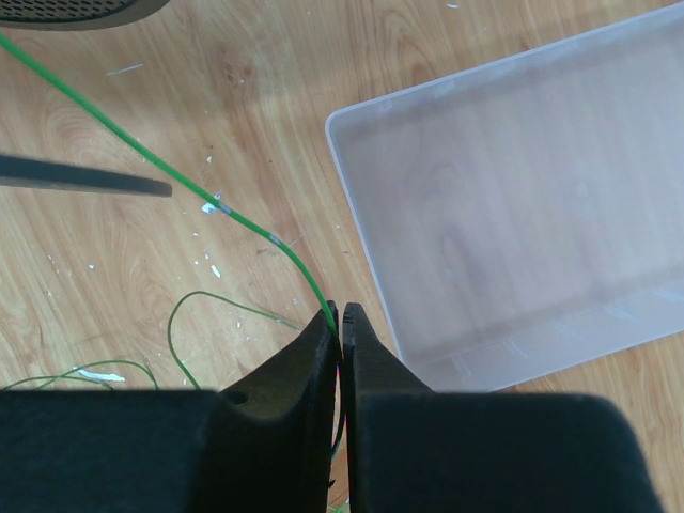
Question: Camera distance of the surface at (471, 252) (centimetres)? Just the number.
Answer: 30

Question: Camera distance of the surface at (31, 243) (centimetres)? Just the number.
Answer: 30

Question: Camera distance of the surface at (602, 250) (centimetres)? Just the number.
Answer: 30

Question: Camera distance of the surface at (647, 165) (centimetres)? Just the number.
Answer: 29

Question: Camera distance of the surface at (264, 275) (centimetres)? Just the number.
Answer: 30

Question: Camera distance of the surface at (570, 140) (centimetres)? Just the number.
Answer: 28

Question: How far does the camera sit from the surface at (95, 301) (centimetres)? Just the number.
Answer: 30

